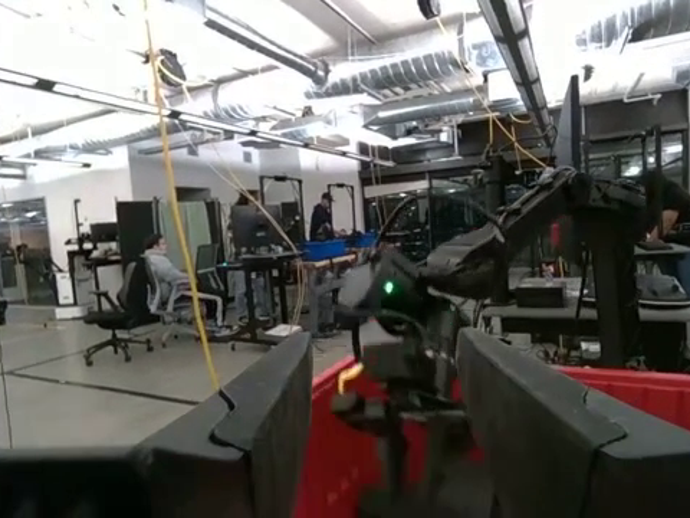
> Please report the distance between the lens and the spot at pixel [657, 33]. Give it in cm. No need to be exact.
353cm
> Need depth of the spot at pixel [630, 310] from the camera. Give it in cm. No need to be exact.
63cm
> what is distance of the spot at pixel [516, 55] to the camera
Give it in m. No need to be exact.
3.21m
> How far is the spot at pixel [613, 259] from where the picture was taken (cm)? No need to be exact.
61cm
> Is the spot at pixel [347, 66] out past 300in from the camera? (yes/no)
no
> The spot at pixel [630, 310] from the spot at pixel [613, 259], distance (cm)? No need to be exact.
8cm
